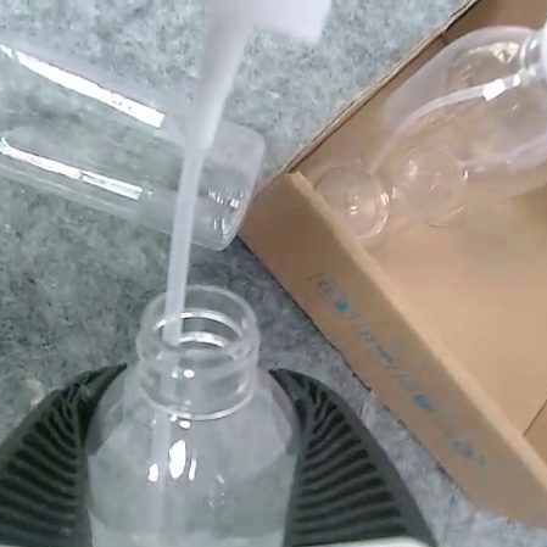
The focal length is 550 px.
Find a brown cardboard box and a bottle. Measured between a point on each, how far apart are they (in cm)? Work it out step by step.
Brown cardboard box: pixel (470, 325), depth ≈ 23.8 cm
Bottle: pixel (191, 445), depth ≈ 10.5 cm
Offset in the image plane ≈ 11.3 cm
Depth offset = 23.8 - 10.5 = 13.3 cm
Distance = √(offset in the image plane² + depth offset²) = √(11.3² + 13.3²) = 17.5 cm
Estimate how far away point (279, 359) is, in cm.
21.0
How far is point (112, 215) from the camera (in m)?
0.198
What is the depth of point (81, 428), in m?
0.107
